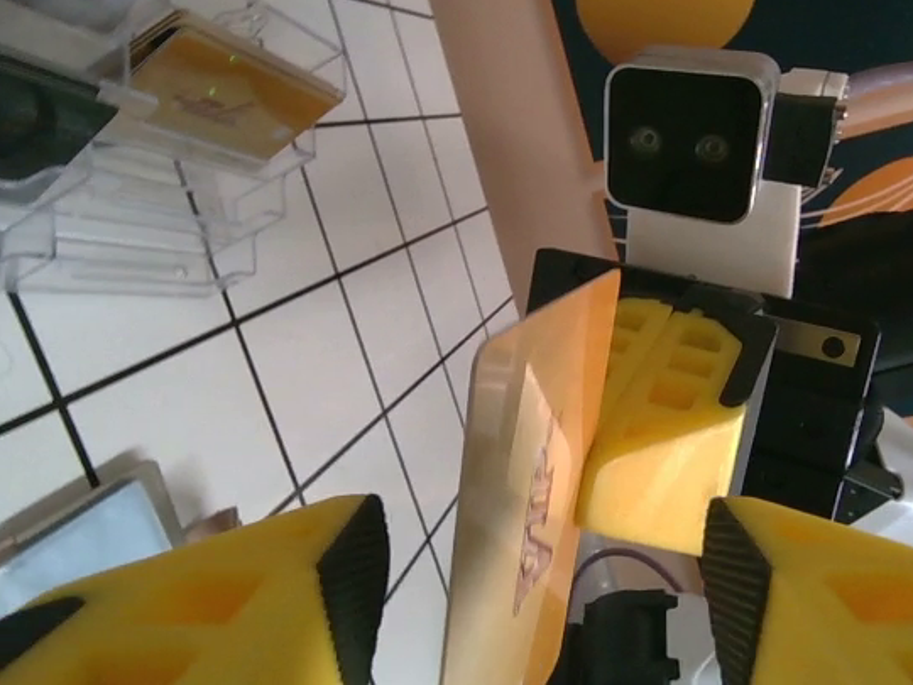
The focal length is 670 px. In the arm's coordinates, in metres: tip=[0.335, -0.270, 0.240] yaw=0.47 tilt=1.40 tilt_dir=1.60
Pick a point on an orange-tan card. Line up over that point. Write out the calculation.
Orange-tan card: pixel (536, 372)
Where the gripper would land: (518, 529)
Offset right in the image ≈ -0.014 m, ignoring height (the point only appears right of the landing spot because of the viewpoint)
Offset up in the image ≈ 0.016 m
Image right, in the arm's axes = (cos(yaw), sin(yaw)) = (cos(0.47), sin(0.47)) = (0.892, 0.453)
Image up, in the arm's axes = (-sin(yaw), cos(yaw)) = (-0.453, 0.892)
Move = offset right × image right + offset up × image up = -0.014 × (0.892, 0.453) + 0.016 × (-0.453, 0.892) = (-0.020, 0.008) m
New position = tip + move = (0.335, -0.270) + (-0.020, 0.008) = (0.315, -0.262) m
Distance to move = √((-0.020)² + 0.008²) = 0.022 m
Lined up before the move (within 0.02 m)? 0.022 ≥ 0.02, so no
